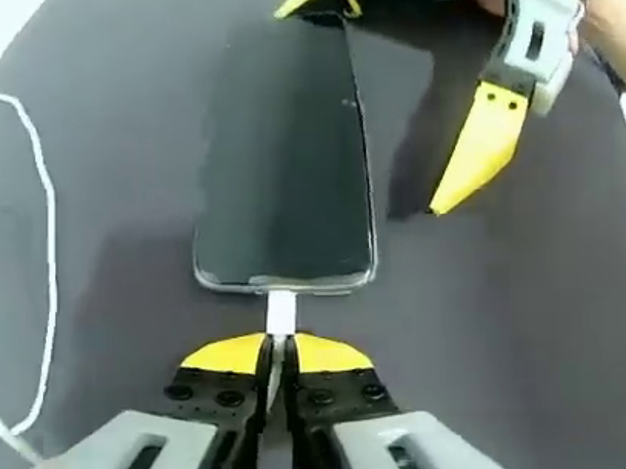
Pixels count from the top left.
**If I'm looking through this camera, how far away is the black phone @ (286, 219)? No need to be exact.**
0.14 metres, roughly.

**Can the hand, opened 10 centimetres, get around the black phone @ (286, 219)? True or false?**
True.

